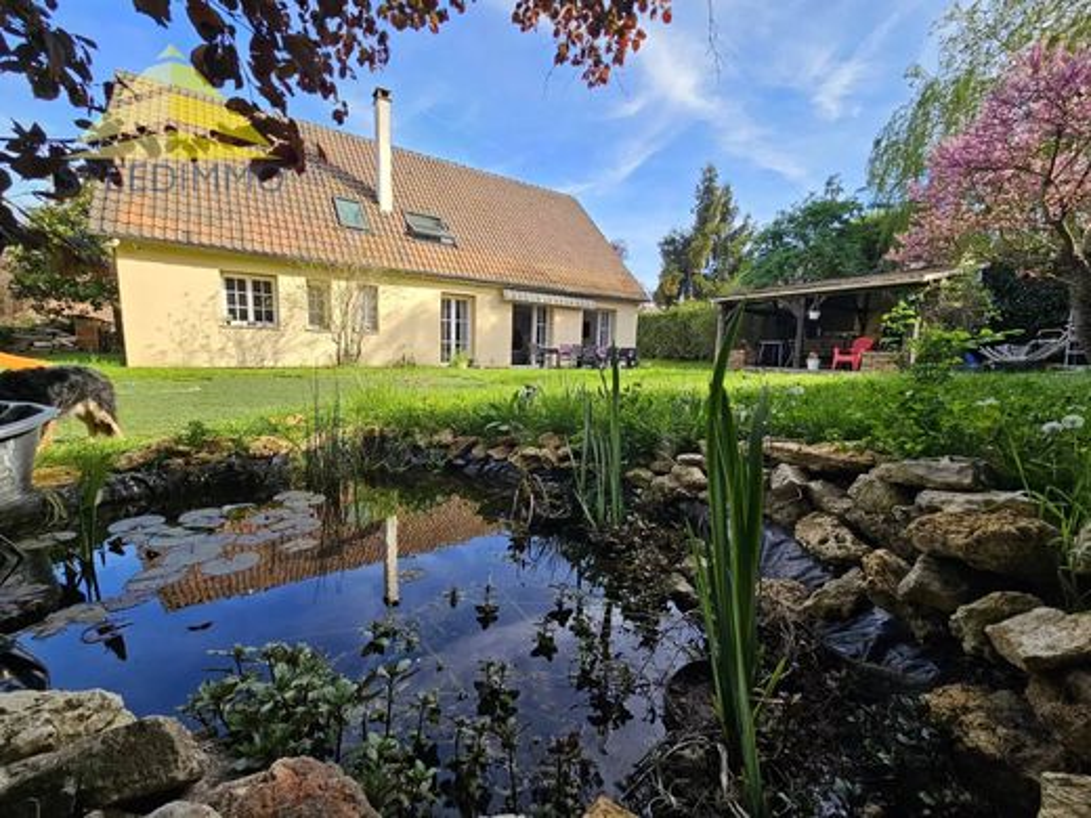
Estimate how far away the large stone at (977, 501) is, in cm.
167.7
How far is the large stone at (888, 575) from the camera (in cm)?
175.7
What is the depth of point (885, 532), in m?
2.007
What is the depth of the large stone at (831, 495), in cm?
236.4
